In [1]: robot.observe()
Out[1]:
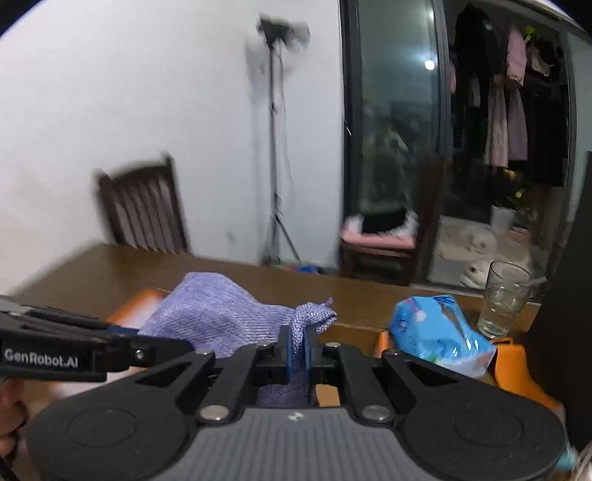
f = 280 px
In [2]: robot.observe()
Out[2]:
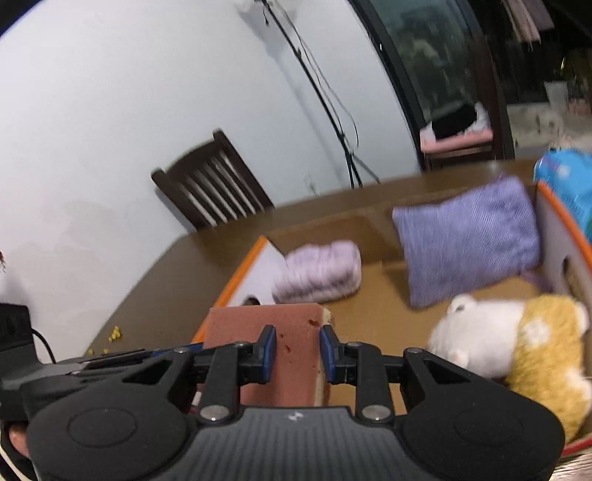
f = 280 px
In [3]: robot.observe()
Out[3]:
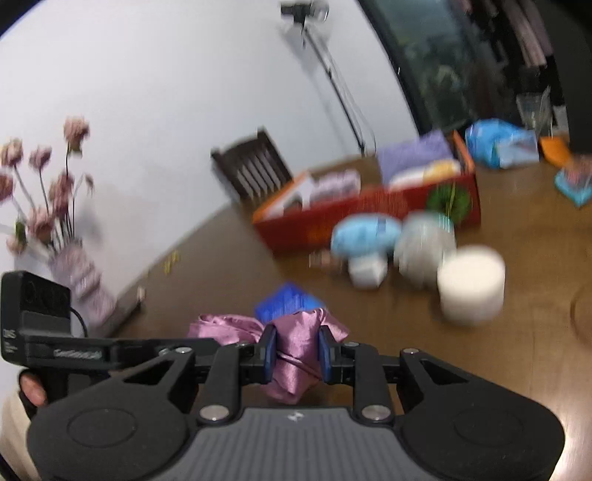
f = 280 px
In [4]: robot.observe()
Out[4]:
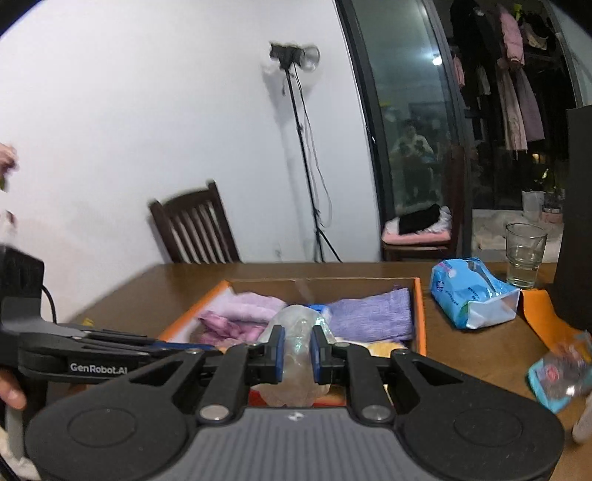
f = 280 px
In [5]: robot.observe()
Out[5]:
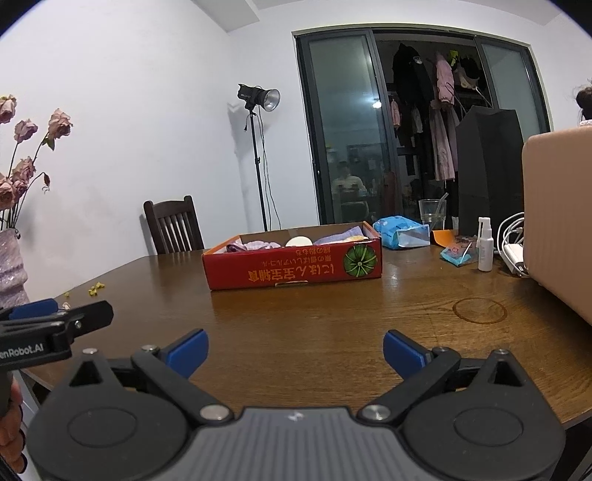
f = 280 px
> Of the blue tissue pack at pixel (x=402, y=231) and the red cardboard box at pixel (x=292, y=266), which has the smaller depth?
The red cardboard box is in front.
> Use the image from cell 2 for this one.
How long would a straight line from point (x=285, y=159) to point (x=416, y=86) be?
Around 0.96 m, point to point.
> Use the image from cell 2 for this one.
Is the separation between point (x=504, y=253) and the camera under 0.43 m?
yes
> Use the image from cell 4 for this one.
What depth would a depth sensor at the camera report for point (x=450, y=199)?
Roughly 1.36 m from the viewpoint.
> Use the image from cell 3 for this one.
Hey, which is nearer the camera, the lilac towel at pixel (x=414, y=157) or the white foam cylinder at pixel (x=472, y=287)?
The white foam cylinder, it seems.
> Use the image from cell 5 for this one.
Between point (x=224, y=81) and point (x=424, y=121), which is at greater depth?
Point (x=424, y=121) is further away.
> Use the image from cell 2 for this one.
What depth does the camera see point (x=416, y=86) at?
About 1.29 m from the camera.
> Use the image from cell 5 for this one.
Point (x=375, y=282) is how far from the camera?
0.45 m from the camera.
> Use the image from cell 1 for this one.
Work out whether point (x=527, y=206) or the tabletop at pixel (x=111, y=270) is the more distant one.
Looks like point (x=527, y=206).
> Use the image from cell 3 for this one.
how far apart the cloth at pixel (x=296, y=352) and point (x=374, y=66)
That's roughly 1.95 m.
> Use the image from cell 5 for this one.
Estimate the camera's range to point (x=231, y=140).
Approximately 1.95 m.
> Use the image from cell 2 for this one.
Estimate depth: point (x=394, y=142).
Close to 1.49 m.
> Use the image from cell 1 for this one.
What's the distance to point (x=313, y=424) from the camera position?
Somewhere near 0.05 m.
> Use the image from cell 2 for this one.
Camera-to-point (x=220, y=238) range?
I'd estimate 0.63 m.
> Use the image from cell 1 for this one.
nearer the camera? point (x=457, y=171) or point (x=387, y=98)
Going with point (x=387, y=98).
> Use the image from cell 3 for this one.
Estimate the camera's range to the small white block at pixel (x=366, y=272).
0.27 m from the camera.
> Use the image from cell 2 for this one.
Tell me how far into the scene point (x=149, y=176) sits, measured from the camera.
That's 0.77 m.
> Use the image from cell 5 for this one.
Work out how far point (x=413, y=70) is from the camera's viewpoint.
It's about 1.99 m away.
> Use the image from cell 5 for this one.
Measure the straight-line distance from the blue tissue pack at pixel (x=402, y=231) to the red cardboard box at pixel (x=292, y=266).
My estimate is 0.30 m.
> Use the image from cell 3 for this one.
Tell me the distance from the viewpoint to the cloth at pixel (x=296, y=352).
Its depth is about 0.13 m.
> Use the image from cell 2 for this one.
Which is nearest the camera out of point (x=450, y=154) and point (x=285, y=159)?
I'd say point (x=450, y=154).
